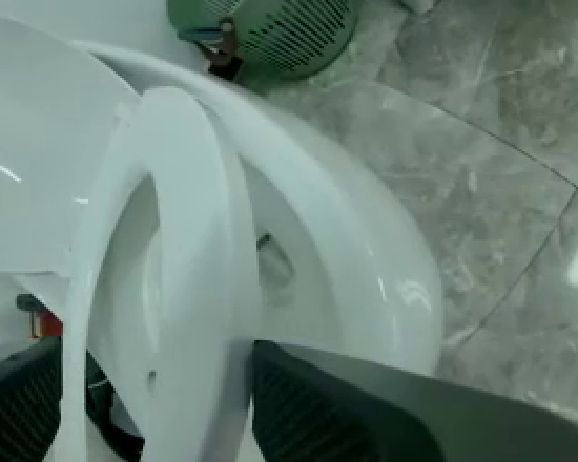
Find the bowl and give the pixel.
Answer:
(379, 257)

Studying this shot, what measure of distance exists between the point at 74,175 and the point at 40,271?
182mm

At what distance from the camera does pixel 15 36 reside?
0.691 ft

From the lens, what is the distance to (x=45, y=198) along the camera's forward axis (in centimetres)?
34.5

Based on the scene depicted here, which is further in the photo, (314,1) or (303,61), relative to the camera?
(303,61)

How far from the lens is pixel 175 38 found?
67.6cm

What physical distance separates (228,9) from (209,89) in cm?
60.5

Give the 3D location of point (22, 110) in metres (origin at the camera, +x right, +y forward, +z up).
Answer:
(-0.307, 0.266, 0.144)

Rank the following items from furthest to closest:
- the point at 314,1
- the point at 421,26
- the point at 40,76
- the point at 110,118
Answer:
the point at 421,26
the point at 314,1
the point at 110,118
the point at 40,76

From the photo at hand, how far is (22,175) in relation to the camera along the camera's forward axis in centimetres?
31.1

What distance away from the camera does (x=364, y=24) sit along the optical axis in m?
0.660

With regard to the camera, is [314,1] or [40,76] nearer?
[40,76]

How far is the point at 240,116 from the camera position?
0.903 feet

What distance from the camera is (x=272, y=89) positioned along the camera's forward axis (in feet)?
2.627

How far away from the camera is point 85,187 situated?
0.369 metres

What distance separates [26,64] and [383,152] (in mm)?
616

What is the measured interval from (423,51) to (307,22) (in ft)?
0.759

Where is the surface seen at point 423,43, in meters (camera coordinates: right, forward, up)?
(0.287, 0.593, 0.346)
